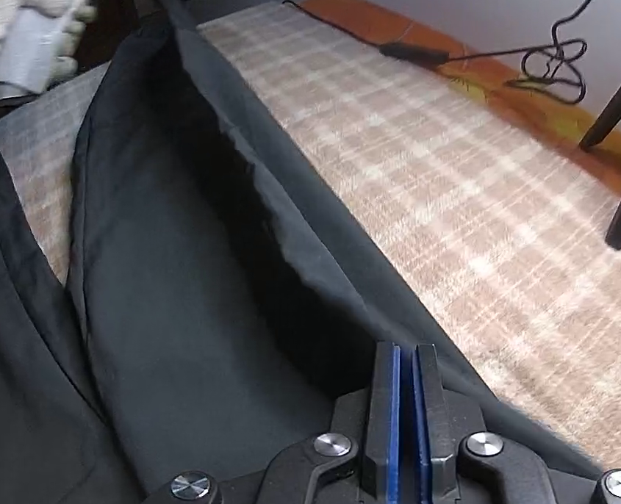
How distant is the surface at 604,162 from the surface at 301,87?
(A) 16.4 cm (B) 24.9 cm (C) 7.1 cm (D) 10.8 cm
(B)
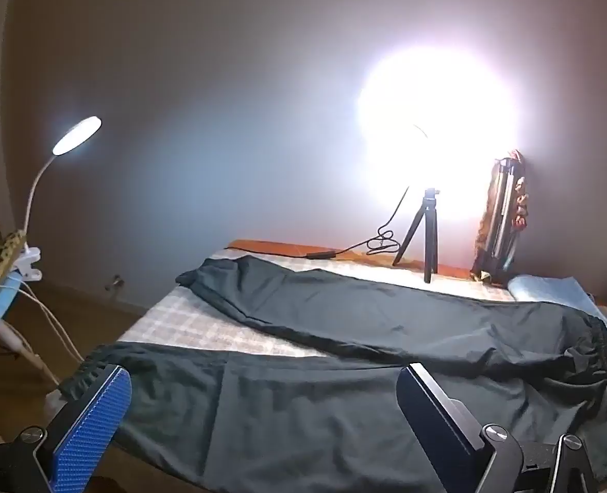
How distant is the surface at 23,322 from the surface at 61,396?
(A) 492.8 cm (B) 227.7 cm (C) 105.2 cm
(C)
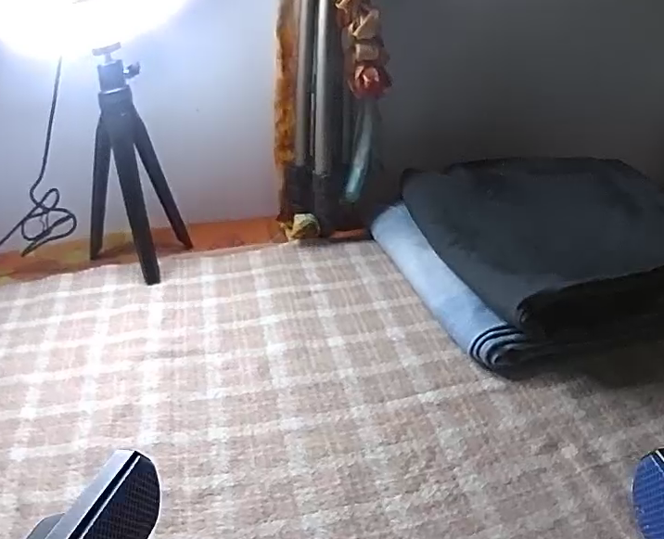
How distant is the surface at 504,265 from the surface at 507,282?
2.4 cm.
